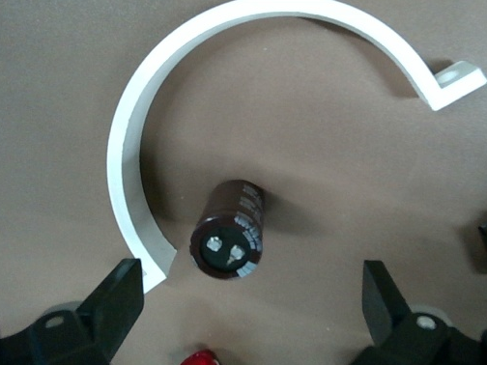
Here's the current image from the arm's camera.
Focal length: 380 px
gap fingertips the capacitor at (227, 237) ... 1.2in
